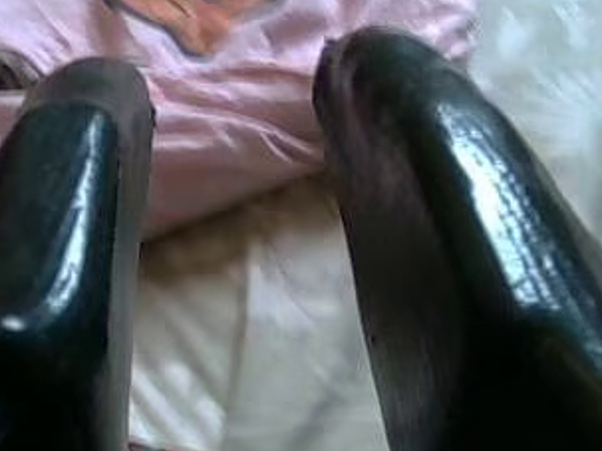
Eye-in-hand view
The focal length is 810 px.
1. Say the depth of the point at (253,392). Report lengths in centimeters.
approximately 40.0 cm
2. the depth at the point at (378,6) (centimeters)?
approximately 51.7 cm
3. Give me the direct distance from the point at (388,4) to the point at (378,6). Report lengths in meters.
approximately 0.007 m
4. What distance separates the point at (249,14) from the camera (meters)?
approximately 0.530 m
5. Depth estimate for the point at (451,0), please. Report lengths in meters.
approximately 0.515 m
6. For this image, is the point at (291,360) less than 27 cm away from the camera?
no
